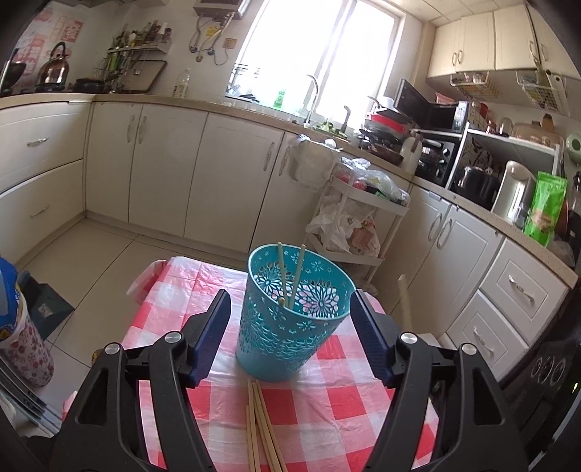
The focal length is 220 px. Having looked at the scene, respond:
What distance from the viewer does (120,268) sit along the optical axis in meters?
0.830

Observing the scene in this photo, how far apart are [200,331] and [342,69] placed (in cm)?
185.1

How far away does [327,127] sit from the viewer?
1.060 metres

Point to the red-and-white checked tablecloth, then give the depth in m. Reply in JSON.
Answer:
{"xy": [345, 417], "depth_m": 0.230}

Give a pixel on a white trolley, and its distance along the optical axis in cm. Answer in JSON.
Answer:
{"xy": [373, 200], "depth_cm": 83.8}

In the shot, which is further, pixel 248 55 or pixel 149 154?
pixel 248 55

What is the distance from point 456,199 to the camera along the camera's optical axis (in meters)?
0.770

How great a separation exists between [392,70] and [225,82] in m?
1.261

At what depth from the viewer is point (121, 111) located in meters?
0.764

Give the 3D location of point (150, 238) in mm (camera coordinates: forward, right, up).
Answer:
(1114, -801, -13)

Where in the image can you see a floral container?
[25, 344]

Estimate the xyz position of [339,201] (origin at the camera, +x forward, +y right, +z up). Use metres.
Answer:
(0.880, 0.204, 0.139)

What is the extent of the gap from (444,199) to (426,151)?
56.4 cm

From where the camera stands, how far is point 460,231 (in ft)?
2.376

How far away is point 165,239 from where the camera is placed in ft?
3.681

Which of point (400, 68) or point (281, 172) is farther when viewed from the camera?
point (400, 68)

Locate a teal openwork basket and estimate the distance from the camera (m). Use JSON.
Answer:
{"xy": [290, 326], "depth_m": 0.197}

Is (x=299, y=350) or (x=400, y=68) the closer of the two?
(x=299, y=350)

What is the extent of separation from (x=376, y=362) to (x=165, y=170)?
3.768 ft

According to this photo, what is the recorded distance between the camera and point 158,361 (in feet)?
0.200

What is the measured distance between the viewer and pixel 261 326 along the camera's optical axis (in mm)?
215

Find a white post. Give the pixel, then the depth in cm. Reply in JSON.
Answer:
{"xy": [403, 290], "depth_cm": 99.9}
